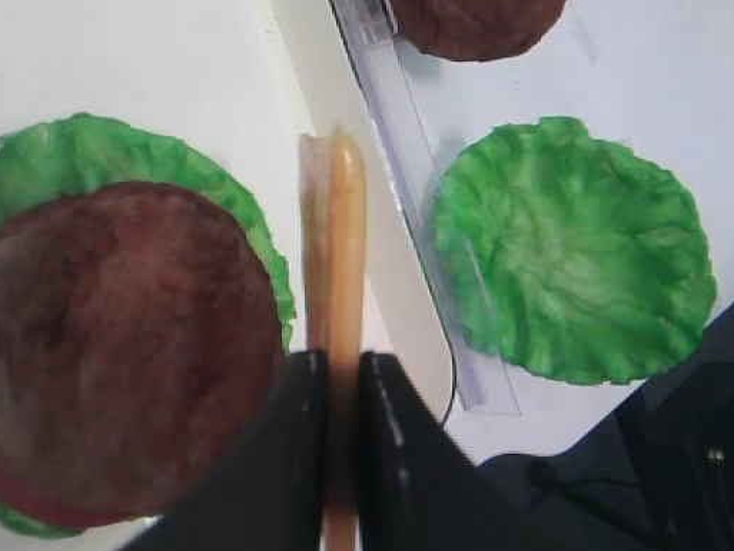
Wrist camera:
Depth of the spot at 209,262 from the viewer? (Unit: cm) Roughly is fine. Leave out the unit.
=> 20
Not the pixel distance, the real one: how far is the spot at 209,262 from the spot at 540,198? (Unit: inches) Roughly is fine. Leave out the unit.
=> 6
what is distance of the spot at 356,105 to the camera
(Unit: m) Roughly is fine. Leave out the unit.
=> 0.27
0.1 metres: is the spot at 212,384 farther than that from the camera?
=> yes
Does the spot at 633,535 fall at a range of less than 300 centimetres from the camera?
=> yes
